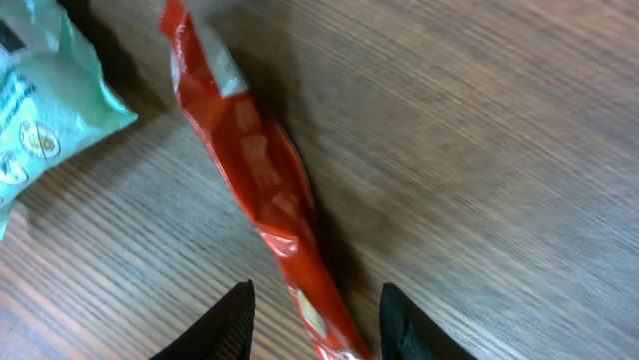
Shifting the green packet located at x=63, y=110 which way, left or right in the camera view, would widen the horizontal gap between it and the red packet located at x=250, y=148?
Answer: left
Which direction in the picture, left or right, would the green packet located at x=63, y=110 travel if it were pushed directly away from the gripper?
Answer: left
